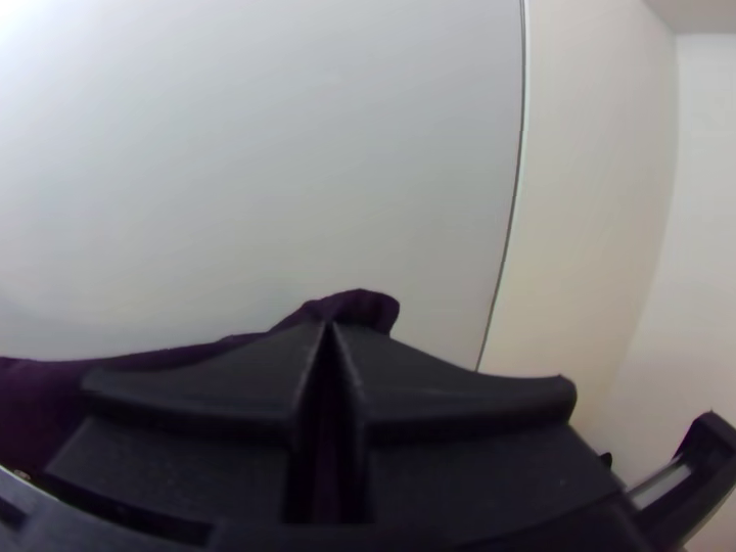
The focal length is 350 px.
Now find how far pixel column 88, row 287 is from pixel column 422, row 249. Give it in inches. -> 27.7
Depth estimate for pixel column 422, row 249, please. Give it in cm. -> 73.4
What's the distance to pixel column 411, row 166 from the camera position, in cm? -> 65.5
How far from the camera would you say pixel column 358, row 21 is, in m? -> 0.515
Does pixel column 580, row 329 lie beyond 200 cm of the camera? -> no
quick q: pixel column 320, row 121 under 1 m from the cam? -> yes
